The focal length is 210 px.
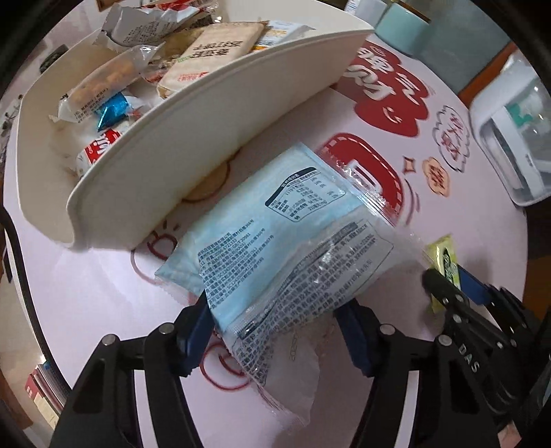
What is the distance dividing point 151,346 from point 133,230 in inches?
3.13

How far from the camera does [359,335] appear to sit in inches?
2.91

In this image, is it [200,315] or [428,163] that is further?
[428,163]

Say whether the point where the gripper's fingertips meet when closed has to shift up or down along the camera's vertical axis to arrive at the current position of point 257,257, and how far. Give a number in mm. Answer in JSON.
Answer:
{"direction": "up", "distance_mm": 24}

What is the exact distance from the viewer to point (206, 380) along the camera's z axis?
0.111m

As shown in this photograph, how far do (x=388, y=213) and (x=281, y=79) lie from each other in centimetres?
12.9

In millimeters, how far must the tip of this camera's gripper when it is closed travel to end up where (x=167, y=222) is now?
83

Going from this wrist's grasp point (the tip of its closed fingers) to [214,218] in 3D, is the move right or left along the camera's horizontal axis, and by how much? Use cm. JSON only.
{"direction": "left", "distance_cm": 3.2}

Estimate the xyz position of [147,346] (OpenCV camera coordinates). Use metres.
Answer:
(-0.047, 0.042, 0.060)

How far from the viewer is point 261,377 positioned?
0.284 feet

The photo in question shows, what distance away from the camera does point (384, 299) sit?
0.466 feet

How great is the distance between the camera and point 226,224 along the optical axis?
0.108 meters

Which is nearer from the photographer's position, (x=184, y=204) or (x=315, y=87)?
(x=184, y=204)

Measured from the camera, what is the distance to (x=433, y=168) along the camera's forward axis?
18.7cm

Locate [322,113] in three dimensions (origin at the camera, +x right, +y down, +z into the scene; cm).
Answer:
(4.5, -11.2, 17.3)

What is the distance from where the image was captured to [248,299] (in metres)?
0.088

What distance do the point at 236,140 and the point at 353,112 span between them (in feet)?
0.425

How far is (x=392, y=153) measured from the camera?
0.581 ft

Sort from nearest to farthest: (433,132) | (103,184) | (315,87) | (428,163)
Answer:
1. (103,184)
2. (315,87)
3. (428,163)
4. (433,132)

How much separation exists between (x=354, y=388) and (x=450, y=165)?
283 mm

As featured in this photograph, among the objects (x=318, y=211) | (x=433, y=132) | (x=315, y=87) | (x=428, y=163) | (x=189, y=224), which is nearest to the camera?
(x=318, y=211)

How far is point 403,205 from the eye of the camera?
0.164m

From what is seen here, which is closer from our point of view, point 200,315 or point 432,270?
point 200,315

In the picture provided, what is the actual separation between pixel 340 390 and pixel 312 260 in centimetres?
11.5

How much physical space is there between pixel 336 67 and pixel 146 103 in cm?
18.6

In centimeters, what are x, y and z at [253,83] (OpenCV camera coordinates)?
(-1.2, -8.8, 10.2)

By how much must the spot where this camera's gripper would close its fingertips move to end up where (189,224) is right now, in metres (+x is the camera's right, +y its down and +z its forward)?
(-0.055, -0.040, 0.002)
